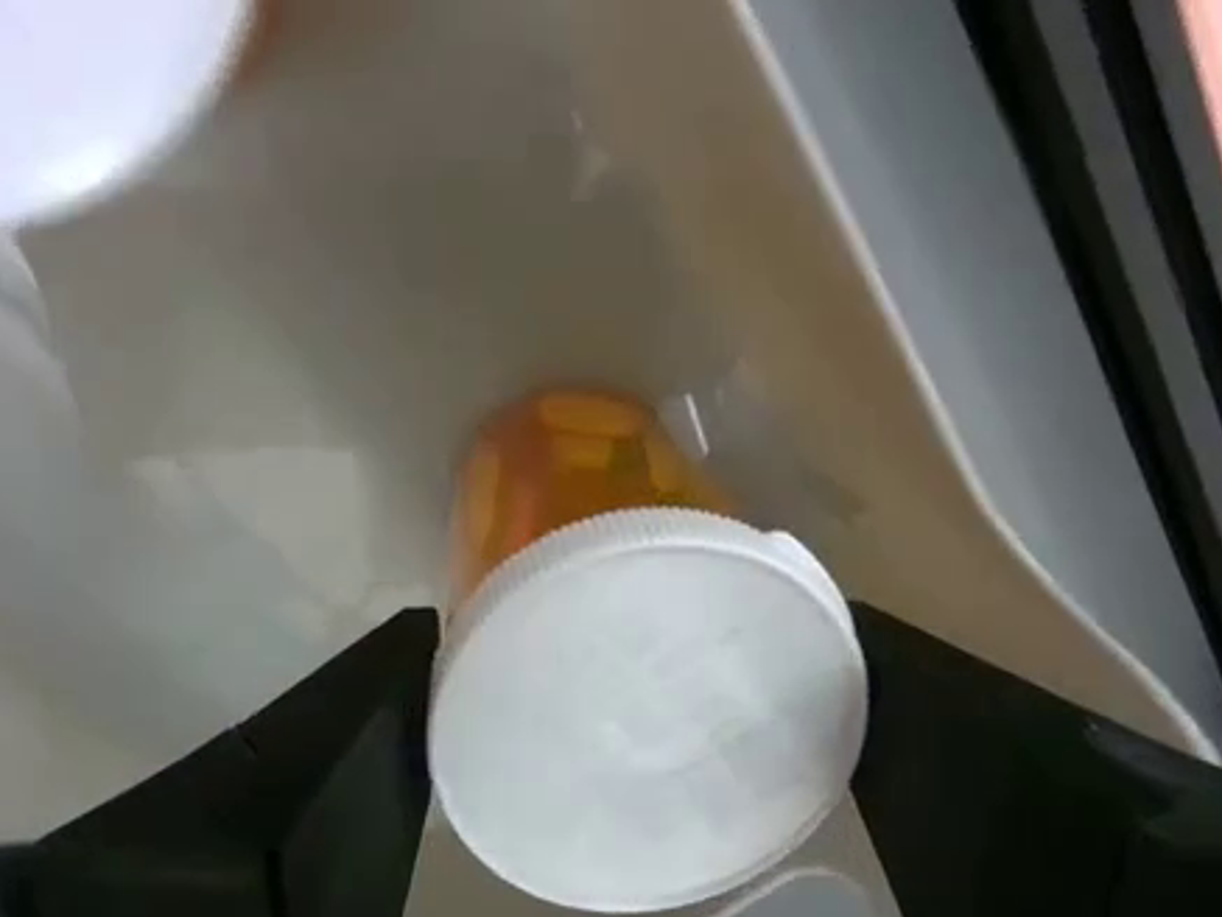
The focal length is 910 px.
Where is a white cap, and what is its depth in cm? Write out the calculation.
Pixel: (647, 722)
Edges: (432, 710), (865, 710)
Size in the image = 865 - 432 = 433 px
Actual size: about 4.3 cm
Distance from the camera = focal length * actual size / size in the image = 910 * 4.3 / 433 = 9.0 cm
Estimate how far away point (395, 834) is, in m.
0.085
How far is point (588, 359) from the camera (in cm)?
14.3
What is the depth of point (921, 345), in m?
0.153
